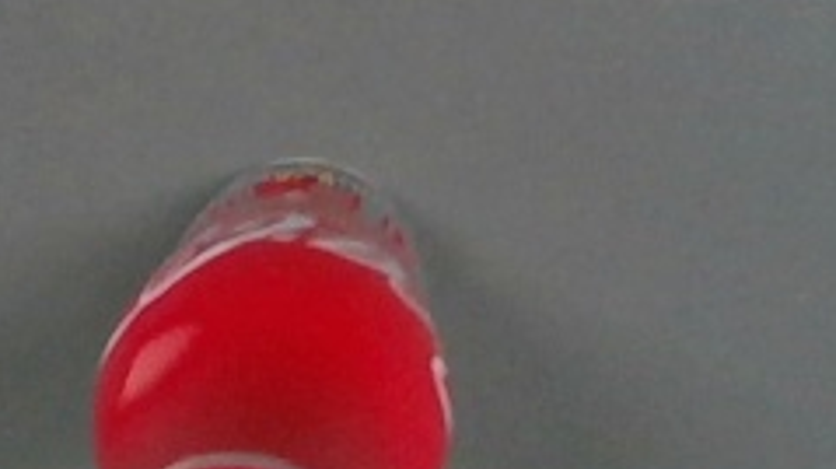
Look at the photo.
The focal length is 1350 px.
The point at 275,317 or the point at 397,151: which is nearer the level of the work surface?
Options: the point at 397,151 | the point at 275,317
the point at 397,151
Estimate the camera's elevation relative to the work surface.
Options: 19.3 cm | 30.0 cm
30.0 cm
